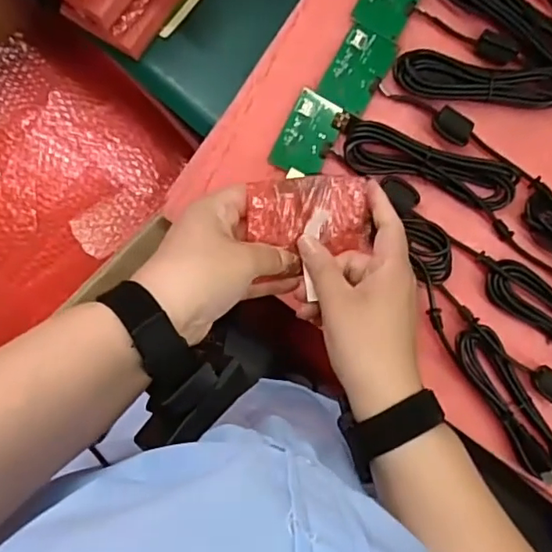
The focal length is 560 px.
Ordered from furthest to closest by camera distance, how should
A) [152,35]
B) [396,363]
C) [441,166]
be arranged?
[152,35], [441,166], [396,363]

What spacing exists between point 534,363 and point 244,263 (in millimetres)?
299

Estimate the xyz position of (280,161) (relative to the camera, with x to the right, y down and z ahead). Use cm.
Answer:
(0.4, -10.1, 49.5)

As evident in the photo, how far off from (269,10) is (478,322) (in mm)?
397

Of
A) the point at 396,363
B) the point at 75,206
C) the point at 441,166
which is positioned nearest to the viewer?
the point at 396,363

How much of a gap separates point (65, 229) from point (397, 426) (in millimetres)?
476

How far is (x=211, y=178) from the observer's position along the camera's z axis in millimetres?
503

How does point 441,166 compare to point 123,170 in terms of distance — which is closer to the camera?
point 441,166

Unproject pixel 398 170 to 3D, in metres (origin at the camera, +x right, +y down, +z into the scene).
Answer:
(0.104, -0.090, 0.480)

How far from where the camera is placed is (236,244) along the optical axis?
336mm

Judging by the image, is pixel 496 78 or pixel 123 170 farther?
pixel 123 170

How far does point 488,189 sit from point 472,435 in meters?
0.220

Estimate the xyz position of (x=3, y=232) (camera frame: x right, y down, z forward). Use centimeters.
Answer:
(-32.4, -5.2, 66.9)

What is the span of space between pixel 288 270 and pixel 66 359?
0.546 ft

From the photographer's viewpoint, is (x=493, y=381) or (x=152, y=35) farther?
(x=152, y=35)

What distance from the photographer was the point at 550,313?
0.477 meters

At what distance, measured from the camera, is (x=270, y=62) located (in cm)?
48.9

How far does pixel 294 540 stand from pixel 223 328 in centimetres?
111.2

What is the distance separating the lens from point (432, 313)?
1.572ft

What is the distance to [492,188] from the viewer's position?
19.00 inches

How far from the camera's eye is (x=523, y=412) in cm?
48.2

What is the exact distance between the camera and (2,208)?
2.175ft

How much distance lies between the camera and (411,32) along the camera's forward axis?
47.8 centimetres
